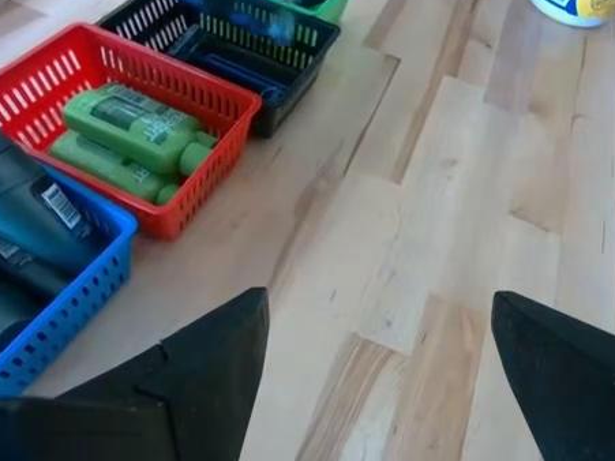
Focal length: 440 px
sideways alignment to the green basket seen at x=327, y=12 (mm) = left 25
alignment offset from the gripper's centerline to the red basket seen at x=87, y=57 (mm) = left 202, up 65
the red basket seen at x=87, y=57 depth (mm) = 328
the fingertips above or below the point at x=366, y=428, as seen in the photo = above
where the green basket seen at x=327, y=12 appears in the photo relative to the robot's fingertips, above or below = above
